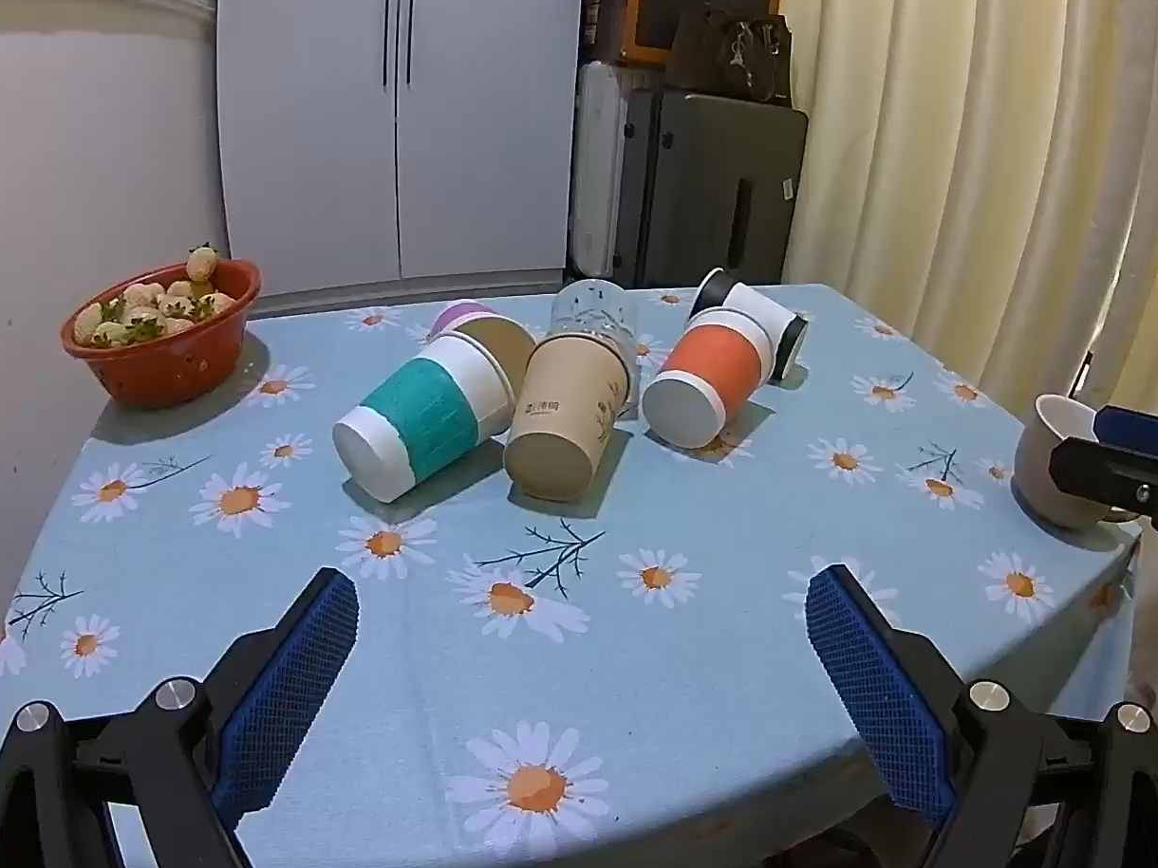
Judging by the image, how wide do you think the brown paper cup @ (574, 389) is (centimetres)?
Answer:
About 5.5 cm across.
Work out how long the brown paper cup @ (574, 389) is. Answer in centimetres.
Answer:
10.4 cm end to end.
